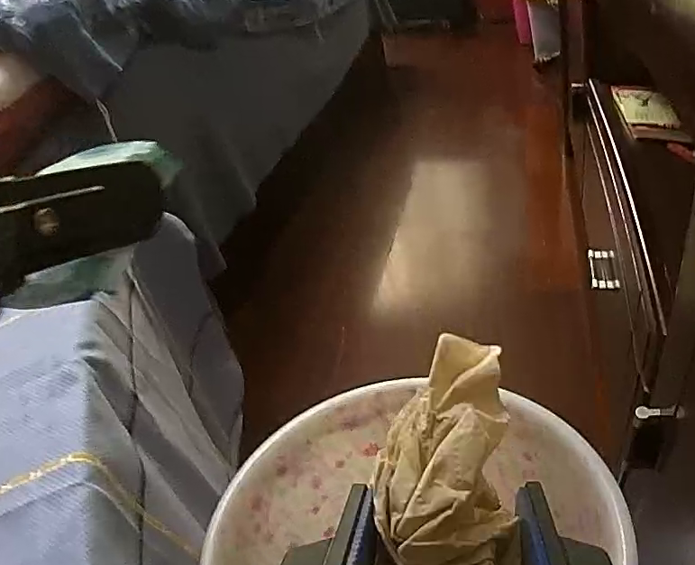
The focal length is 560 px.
Prompt: which one closer to camera, point (553, 106) or point (378, 1)? Reply in plain English.
Response: Of point (378, 1) and point (553, 106), the one nearer the lens is point (553, 106).

Prompt: which one closer to camera, point (123, 137) or point (361, 28)? Reply in plain English.
Response: Of point (361, 28) and point (123, 137), the one nearer the lens is point (123, 137).

Prompt: which one closer to camera, point (506, 295) or point (443, 555)? Reply in plain English.
Response: Of point (443, 555) and point (506, 295), the one nearer the lens is point (443, 555).

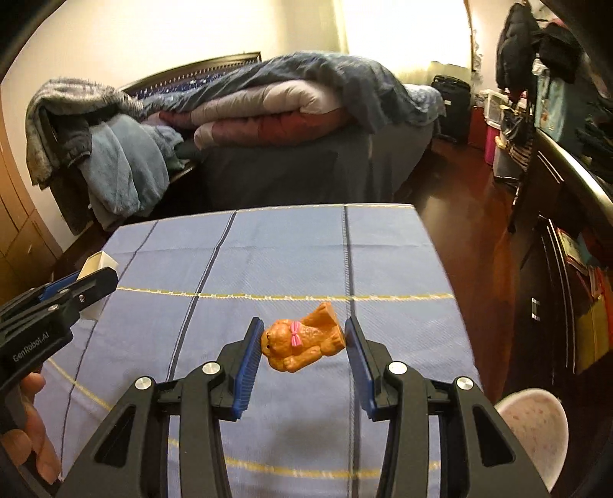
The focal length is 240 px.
Prompt: which one closer to camera, point (119, 238) or point (187, 261)? Reply in plain English.
Response: Of point (187, 261) and point (119, 238), the one nearer the lens is point (187, 261).

Prompt: which one closer to camera, point (324, 222) or point (414, 76)? Reply in plain English.
Response: Of point (414, 76) and point (324, 222), the one nearer the lens is point (324, 222).

Prompt: which one closer to camera, point (335, 453) or point (304, 73)? Reply in plain English.
Response: Of point (304, 73) and point (335, 453), the one nearer the lens is point (335, 453).

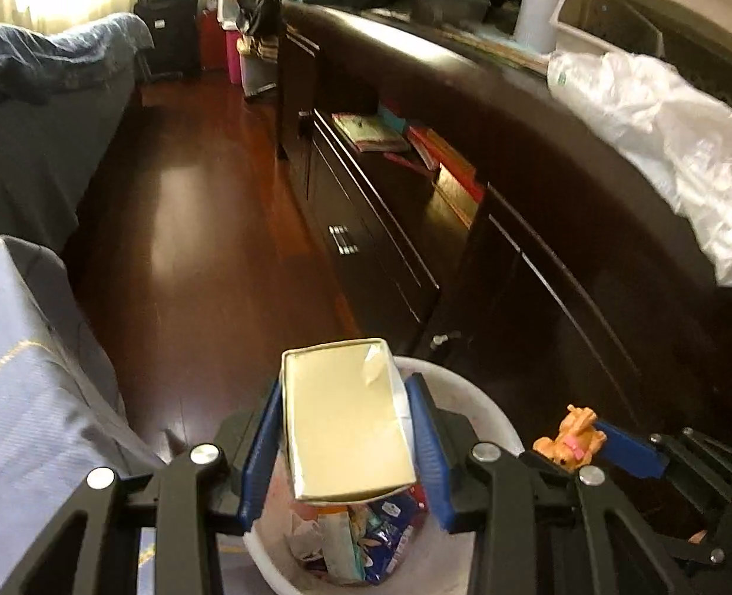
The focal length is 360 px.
Prompt: which one closer to camera, point (228, 43) or point (582, 333)? Reply in plain English.
Response: Of point (582, 333) and point (228, 43), the one nearer the lens is point (582, 333).

Prompt: which one closer to camera, point (545, 49) or point (120, 346)? Reply in plain English.
Response: Of point (120, 346) and point (545, 49), the one nearer the lens is point (545, 49).

Prompt: which one closer to camera, point (116, 93) or point (374, 187)? Reply in plain English.
Response: Of point (374, 187) and point (116, 93), the one nearer the lens is point (374, 187).

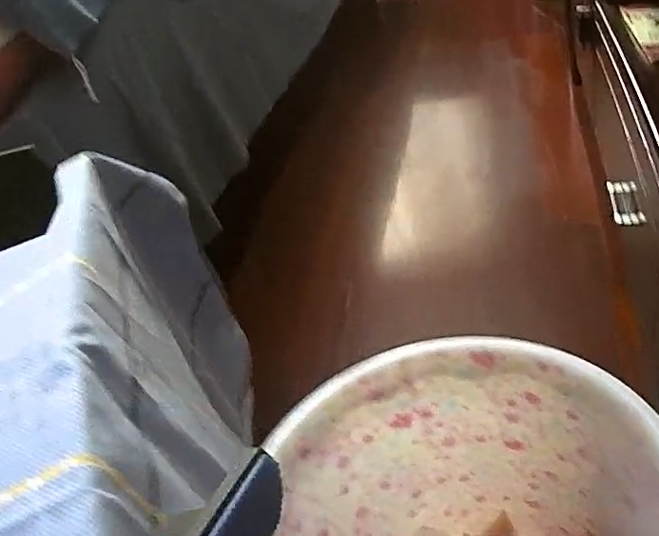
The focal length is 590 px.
Prompt: which one closer to camera, point (487, 503) or point (326, 275)? Reply in plain English.
Response: Of point (326, 275) and point (487, 503), the one nearer the lens is point (487, 503).

Prompt: which one closer to camera, point (546, 422) or point (189, 41)? Reply in plain English.
Response: Of point (189, 41) and point (546, 422), the one nearer the lens is point (546, 422).

Prompt: which one closer to camera, point (149, 400) or point (222, 264)? Reply in plain English.
Response: Of point (222, 264) and point (149, 400), the one nearer the lens is point (149, 400).

